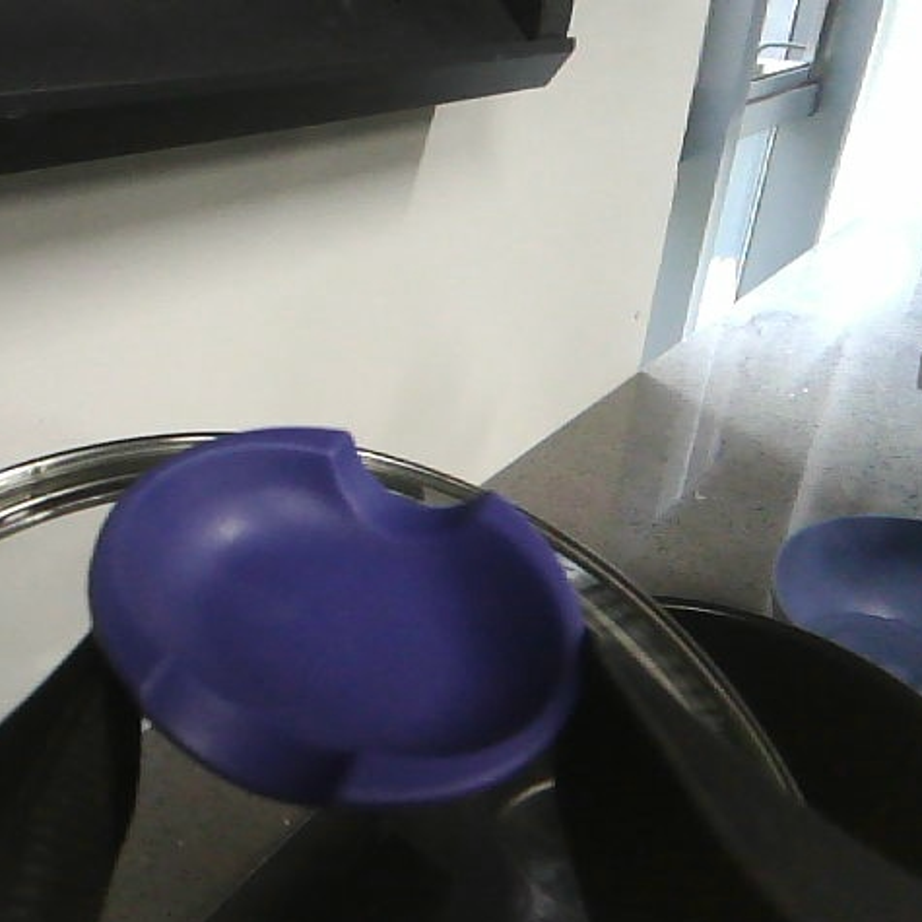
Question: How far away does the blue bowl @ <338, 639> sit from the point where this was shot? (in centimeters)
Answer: 11.4 centimeters.

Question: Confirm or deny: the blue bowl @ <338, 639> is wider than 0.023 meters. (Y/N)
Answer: Y.

